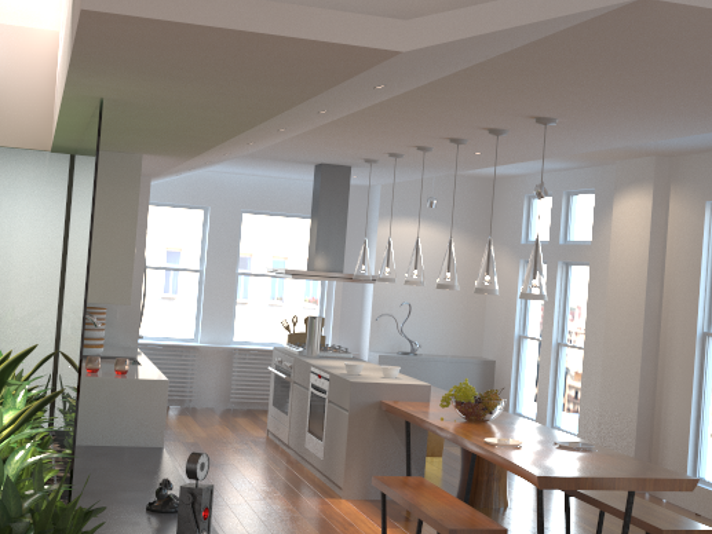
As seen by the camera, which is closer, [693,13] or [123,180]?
[693,13]

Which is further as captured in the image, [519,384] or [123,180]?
[519,384]

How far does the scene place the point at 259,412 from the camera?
13.2 m

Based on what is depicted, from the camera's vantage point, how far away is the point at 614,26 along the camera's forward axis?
407cm

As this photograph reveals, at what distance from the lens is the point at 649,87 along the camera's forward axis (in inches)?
207

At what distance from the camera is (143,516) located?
5.98 metres

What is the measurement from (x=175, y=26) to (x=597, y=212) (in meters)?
8.04

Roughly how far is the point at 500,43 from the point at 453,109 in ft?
7.94

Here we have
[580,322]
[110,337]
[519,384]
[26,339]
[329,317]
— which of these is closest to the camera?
[26,339]

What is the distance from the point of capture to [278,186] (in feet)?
44.1

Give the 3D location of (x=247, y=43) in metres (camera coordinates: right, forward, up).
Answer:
(-0.31, 3.51, 0.64)

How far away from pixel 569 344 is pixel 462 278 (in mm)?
2228

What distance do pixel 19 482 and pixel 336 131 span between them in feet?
12.4

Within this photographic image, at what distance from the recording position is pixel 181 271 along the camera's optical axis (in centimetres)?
1329

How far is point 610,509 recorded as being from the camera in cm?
694

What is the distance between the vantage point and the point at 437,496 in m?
6.90

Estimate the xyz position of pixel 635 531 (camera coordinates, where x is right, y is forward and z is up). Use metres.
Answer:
(1.88, 8.14, -1.78)

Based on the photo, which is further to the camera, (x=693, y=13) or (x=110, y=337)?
(x=110, y=337)

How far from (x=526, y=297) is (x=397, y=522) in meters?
2.19

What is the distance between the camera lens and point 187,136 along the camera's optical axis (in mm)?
6556

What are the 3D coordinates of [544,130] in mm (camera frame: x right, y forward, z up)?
(1106, 7092, 804)

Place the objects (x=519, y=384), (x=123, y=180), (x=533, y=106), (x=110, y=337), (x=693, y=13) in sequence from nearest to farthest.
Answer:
1. (x=693, y=13)
2. (x=533, y=106)
3. (x=123, y=180)
4. (x=110, y=337)
5. (x=519, y=384)

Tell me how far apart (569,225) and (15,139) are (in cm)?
545
